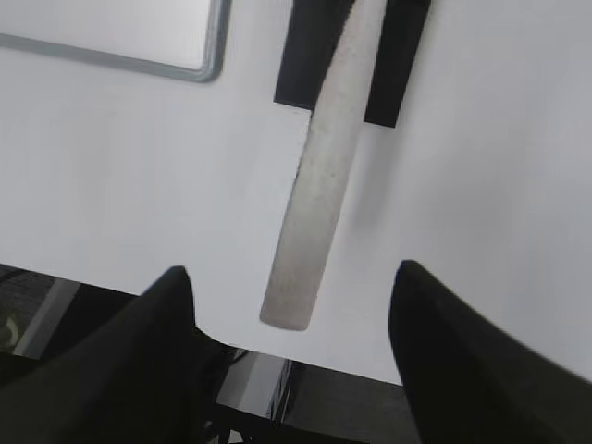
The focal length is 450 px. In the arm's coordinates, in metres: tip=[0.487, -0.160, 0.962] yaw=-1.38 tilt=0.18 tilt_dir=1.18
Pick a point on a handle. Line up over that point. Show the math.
Handle: pixel (324, 176)
Where the gripper would land: (307, 243)
Gap right in the picture ~ 0.005 m
Gap up in the picture ~ 0.024 m
Picture right, in the arm's axes = (cos(yaw), sin(yaw)) = (cos(-1.38), sin(-1.38)) = (0.190, -0.982)
Picture up, in the arm's axes = (-sin(yaw), cos(yaw)) = (0.982, 0.190)
Move = gap right * picture right + gap up * picture up = 0.005 * (0.190, -0.982) + 0.024 * (0.982, 0.190) = (0.025, 0.000) m
Target = tip + move = (0.487, -0.160) + (0.025, 0.000) = (0.512, -0.160) m
Distance to move = sqrt(0.025**2 + 0.000**2) = 0.025 m
Lined up already (within 0.02 m)? 0.025 >= 0.02, so no
